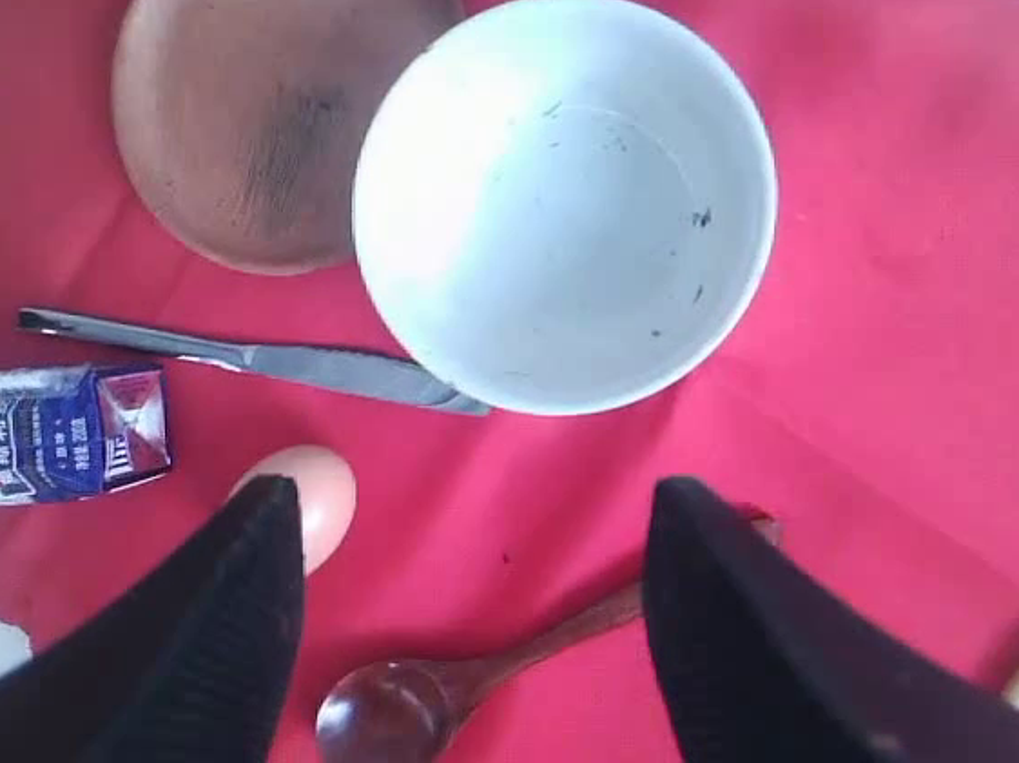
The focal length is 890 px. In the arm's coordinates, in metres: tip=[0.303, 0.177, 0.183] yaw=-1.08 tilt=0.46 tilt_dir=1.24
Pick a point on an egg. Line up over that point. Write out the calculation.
Egg: pixel (320, 472)
Going straight down, the gripper lands at: (627, 402)
Error right in the picture ~ -0.109 m
Error up in the picture ~ -0.035 m
Picture right, in the arm's axes = (cos(yaw), sin(yaw)) = (cos(-1.08), sin(-1.08)) = (0.471, -0.882)
Picture up, in the arm's axes = (-sin(yaw), cos(yaw)) = (0.882, 0.471)
Move = error right * picture right + error up * picture up = -0.109 * (0.471, -0.882) + (-0.035) * (0.882, 0.471) = (-0.082, 0.080) m
Goal = tip + move = (0.303, 0.177) + (-0.082, 0.080) = (0.221, 0.257) m
Distance to move = sqrt((-0.082)**2 + 0.080**2) = 0.115 m
Lined up to begin with (within 0.02 m)? 0.115 >= 0.02, so no
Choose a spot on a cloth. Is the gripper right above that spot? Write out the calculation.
Cloth: pixel (876, 405)
Going straight down, the gripper lands at: (627, 402)
Error right in the picture ~ 0.071 m
Error up in the picture ~ -0.003 m
Picture right, in the arm's axes = (cos(yaw), sin(yaw)) = (cos(-1.08), sin(-1.08)) = (0.471, -0.882)
Picture up, in the arm's axes = (-sin(yaw), cos(yaw)) = (0.882, 0.471)
Move = error right * picture right + error up * picture up = 0.071 * (0.471, -0.882) + (-0.003) * (0.882, 0.471) = (0.031, -0.064) m
Goal = tip + move = (0.303, 0.177) + (0.031, -0.064) = (0.334, 0.113) m
Distance to move = sqrt(0.031**2 + (-0.064)**2) = 0.071 m
Lined up (within 0.02 m)? 0.071 >= 0.02, so no
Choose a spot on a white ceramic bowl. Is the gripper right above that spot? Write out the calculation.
White ceramic bowl: pixel (566, 187)
Going straight down, the gripper lands at: (627, 402)
Error right in the picture ~ -0.030 m
Error up in the picture ~ 0.067 m
Picture right, in the arm's axes = (cos(yaw), sin(yaw)) = (cos(-1.08), sin(-1.08)) = (0.471, -0.882)
Picture up, in the arm's axes = (-sin(yaw), cos(yaw)) = (0.882, 0.471)
Move = error right * picture right + error up * picture up = -0.030 * (0.471, -0.882) + 0.067 * (0.882, 0.471) = (0.045, 0.058) m
Goal = tip + move = (0.303, 0.177) + (0.045, 0.058) = (0.348, 0.235) m
Distance to move = sqrt(0.045**2 + 0.058**2) = 0.073 m
Lined up (within 0.02 m)? 0.073 >= 0.02, so no
